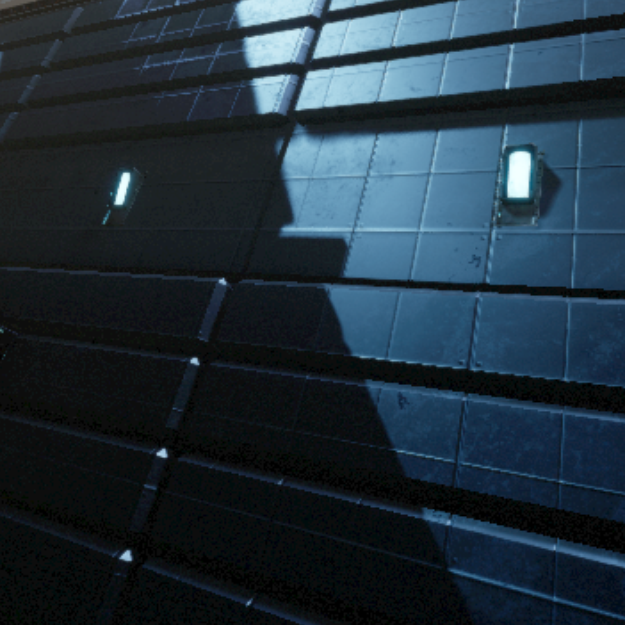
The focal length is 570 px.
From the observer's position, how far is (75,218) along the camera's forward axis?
27.8 feet

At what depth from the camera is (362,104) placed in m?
6.73

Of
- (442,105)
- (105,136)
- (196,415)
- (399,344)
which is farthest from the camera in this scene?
(105,136)

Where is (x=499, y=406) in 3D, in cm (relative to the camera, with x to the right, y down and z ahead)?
(152, 73, 471)

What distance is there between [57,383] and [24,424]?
22.1 inches

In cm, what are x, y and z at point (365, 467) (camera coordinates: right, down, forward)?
(45, 126, 499)

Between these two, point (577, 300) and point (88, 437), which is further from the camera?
point (88, 437)

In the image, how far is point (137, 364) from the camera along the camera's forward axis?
21.3 ft

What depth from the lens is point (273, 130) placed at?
750 cm

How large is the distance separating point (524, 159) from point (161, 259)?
4552 mm

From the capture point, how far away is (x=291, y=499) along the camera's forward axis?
5.16 meters

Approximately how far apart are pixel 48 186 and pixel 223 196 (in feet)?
11.8

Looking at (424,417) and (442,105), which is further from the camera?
(442,105)

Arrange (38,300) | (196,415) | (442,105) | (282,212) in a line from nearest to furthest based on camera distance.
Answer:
1. (196,415)
2. (442,105)
3. (282,212)
4. (38,300)

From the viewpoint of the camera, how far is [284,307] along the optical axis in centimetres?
599

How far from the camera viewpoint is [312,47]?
25.6ft

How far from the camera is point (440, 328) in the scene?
5177mm

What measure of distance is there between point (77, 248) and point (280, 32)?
4.30 m

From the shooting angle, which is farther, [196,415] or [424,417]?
[196,415]

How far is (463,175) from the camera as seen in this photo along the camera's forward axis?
5961 mm

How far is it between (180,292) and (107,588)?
2.93 m

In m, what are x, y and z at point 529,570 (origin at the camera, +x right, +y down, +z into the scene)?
(1.52, 1.77, 4.22)

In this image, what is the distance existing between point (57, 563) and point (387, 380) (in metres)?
3.61
